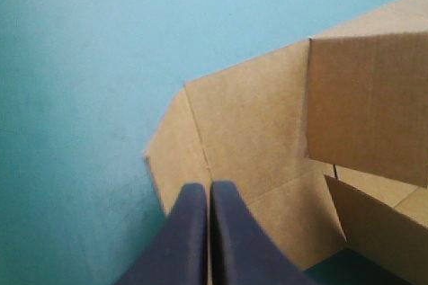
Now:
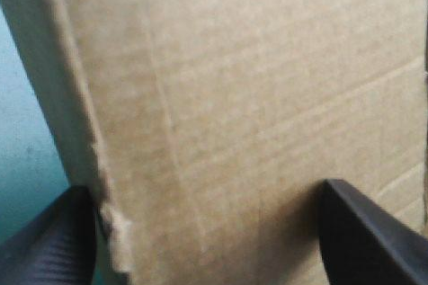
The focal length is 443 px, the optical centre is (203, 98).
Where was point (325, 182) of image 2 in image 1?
on the gripper
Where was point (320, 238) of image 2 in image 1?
on the gripper
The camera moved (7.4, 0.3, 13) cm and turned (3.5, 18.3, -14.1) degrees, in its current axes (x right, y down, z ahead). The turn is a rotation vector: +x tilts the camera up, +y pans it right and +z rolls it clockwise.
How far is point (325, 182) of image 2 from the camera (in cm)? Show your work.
Same point in image 1: it moves with the camera, so can't triangulate
Depth by eye ≈ 11.5 cm
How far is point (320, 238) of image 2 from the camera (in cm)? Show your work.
Same point in image 1: it moves with the camera, so can't triangulate
Depth by eye ≈ 11.8 cm
